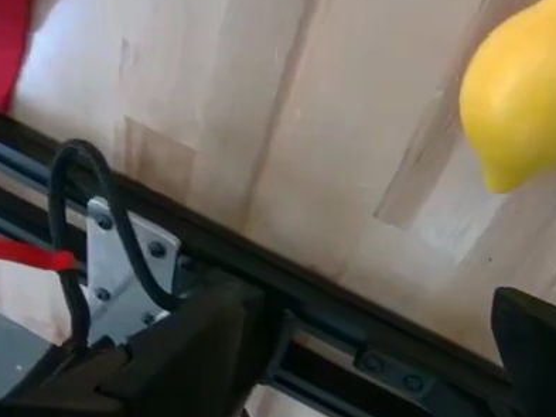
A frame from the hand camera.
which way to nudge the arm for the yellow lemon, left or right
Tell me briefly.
The yellow lemon? right.
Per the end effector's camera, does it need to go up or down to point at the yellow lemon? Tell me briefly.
That's a move up.
